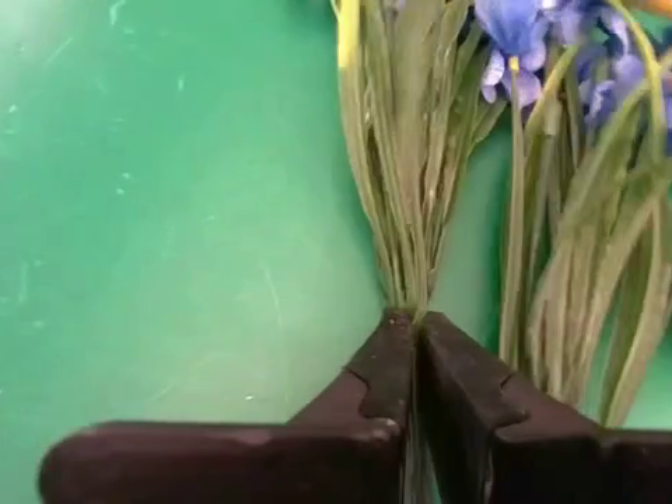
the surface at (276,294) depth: 112 millimeters
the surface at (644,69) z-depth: 125 millimeters
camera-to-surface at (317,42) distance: 148 millimeters
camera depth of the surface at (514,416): 59 millimeters
